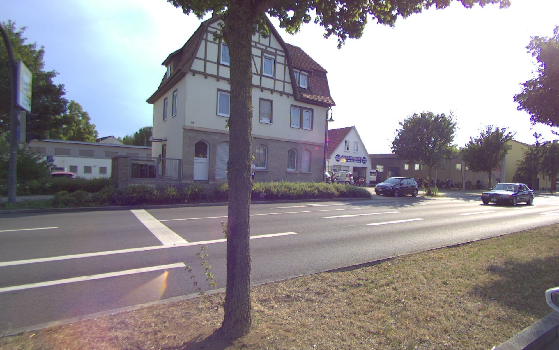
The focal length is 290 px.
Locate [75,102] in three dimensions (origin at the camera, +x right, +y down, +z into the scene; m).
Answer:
(-45.34, -15.78, 63.11)

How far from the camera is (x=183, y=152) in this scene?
16.2 m

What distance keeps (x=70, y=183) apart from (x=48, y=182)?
0.89m

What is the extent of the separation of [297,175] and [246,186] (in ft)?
61.6

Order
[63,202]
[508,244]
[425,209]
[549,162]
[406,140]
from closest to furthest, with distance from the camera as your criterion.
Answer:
[508,244] → [63,202] → [425,209] → [406,140] → [549,162]

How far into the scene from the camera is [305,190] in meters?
17.0

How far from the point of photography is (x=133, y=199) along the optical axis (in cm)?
1223

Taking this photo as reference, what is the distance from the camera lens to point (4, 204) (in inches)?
405

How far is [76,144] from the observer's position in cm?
4276

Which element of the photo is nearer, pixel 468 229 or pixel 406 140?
pixel 468 229

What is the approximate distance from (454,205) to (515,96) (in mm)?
8779

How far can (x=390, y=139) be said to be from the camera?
26.7 m

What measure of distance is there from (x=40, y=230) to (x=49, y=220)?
1.78 m

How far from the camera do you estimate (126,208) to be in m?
11.1

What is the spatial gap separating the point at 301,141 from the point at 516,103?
45.7ft

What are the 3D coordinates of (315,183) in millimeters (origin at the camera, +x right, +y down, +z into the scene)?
(2098, 414, 17924)

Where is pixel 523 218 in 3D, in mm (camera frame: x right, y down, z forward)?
(9179, 1504, 10884)

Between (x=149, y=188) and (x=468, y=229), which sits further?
(x=149, y=188)

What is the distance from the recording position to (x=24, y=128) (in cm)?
1085

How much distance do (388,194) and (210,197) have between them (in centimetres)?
1398

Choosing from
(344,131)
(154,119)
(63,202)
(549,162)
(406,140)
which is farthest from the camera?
(549,162)

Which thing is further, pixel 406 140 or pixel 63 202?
pixel 406 140

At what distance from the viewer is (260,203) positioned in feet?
46.4
